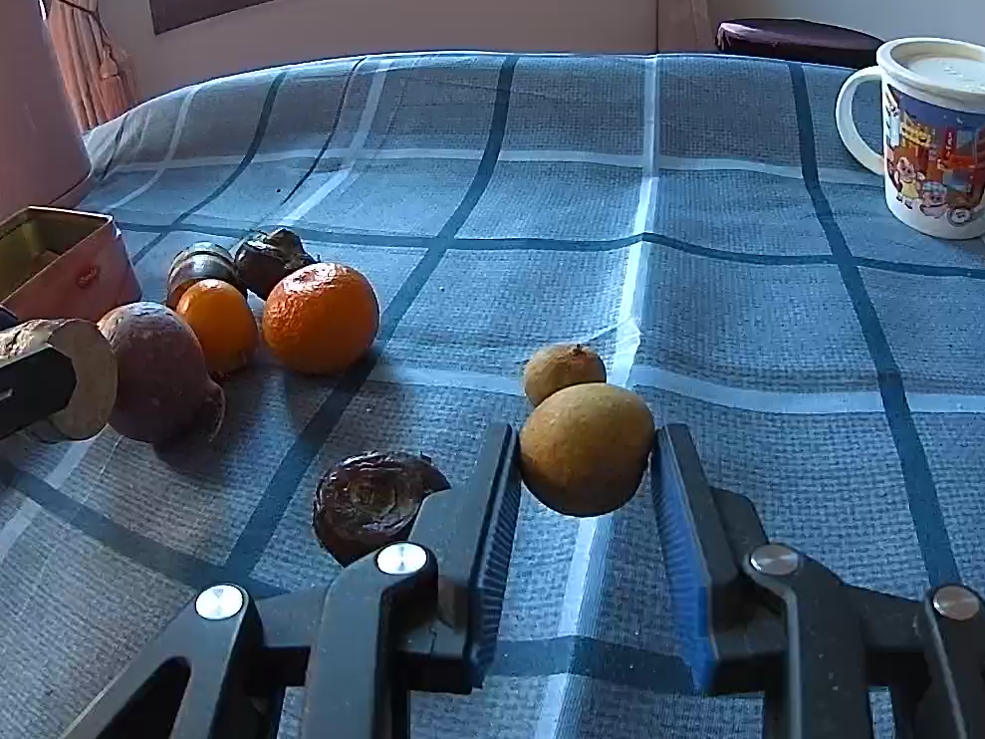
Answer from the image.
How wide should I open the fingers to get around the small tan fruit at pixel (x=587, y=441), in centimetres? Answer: 2.5 cm
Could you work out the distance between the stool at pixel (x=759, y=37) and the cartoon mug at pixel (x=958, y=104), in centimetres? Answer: 175.2 cm
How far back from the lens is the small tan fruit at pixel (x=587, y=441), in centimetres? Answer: 10.9 cm
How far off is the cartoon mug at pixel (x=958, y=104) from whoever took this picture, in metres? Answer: 0.256 m
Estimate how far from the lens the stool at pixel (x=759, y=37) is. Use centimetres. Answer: 181.0 cm
